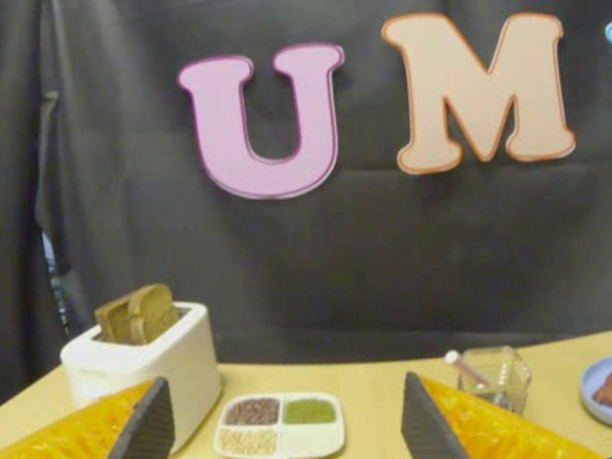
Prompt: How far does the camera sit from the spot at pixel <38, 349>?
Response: About 736 mm

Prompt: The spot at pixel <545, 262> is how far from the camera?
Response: About 769 mm

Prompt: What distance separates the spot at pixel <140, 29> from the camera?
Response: About 743 mm

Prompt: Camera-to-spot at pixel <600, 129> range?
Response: About 715 mm

